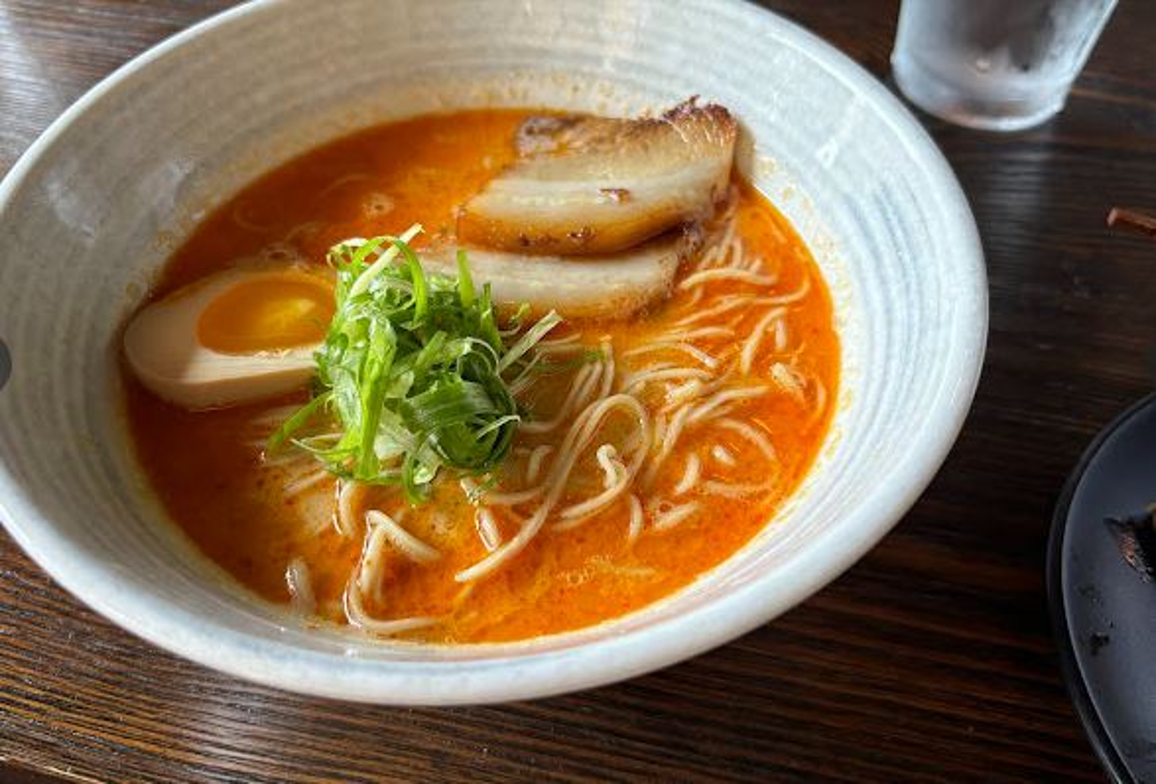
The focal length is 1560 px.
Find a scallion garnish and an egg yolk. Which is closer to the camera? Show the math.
Scallion garnish: pixel (412, 371), depth ≈ 32.1 cm
Egg yolk: pixel (266, 314), depth ≈ 35.5 cm
Comparison: 32.1 < 35.5
Closer to the camera: scallion garnish
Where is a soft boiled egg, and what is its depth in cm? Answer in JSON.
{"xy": [231, 335], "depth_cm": 35.0}
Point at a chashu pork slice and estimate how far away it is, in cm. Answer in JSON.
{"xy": [603, 182], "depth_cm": 37.6}
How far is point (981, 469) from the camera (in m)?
0.329
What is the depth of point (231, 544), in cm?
32.0
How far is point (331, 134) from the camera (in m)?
0.400
